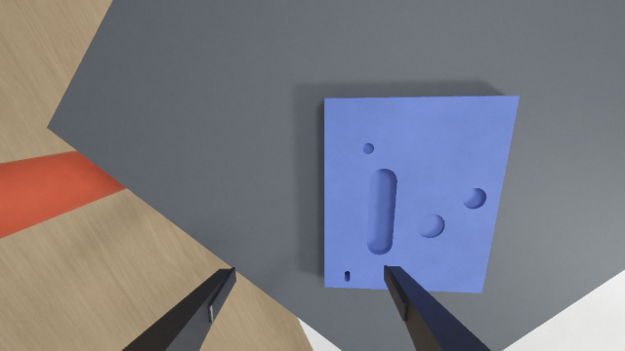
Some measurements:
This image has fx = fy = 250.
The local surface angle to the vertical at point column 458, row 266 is 90 degrees.
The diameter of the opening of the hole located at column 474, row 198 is 0.8 inches.
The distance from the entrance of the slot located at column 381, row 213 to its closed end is 0.3 inches.
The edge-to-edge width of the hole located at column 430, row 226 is 1.0 inches.
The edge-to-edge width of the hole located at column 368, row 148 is 0.4 inches.
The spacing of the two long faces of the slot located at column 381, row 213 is 1.0 inches.
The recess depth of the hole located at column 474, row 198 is 0.2 inches.
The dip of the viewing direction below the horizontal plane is 74 degrees.
